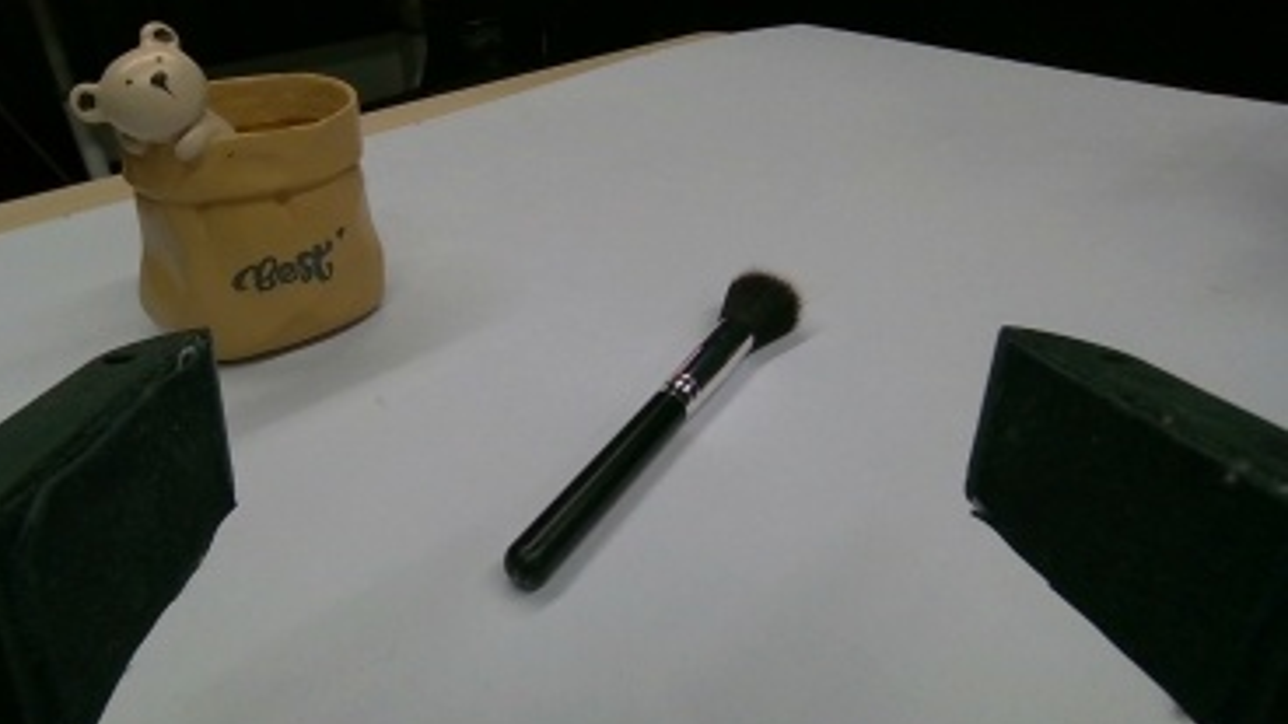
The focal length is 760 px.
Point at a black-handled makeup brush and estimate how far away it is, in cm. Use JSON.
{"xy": [761, 309], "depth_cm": 25.4}
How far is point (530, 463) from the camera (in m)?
0.212
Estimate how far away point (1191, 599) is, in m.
0.065
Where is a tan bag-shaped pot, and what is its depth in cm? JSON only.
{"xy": [260, 267], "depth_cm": 24.1}
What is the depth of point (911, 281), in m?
0.295
